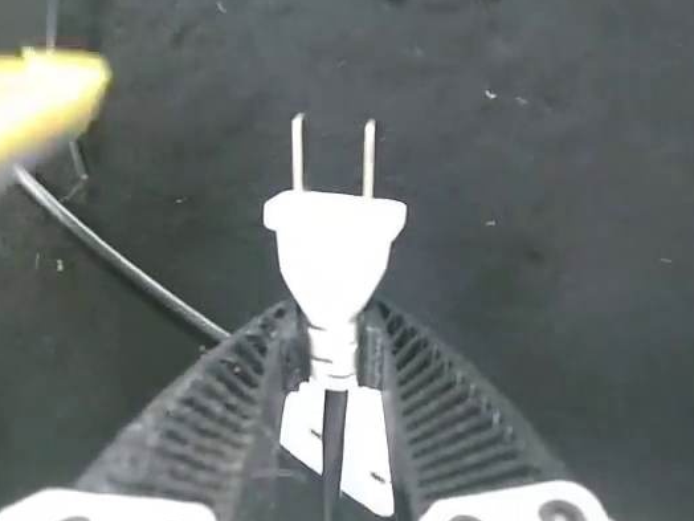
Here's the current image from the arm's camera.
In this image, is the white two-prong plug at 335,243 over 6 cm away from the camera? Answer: Yep
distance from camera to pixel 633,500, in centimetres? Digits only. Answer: 20.1
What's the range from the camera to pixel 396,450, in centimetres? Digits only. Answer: 8.7
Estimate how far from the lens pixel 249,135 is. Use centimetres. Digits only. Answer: 20.0
